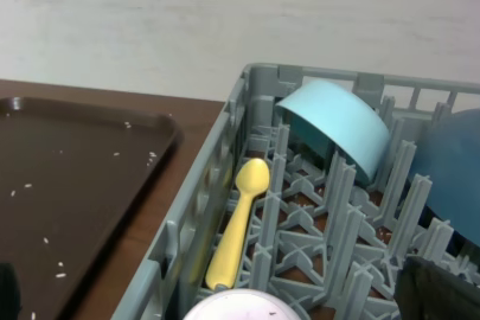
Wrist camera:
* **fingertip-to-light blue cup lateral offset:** Right 11.6 cm.
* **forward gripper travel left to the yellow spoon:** 26.1 cm.
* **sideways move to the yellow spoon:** Right 5.0 cm.
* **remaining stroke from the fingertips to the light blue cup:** 24.7 cm.
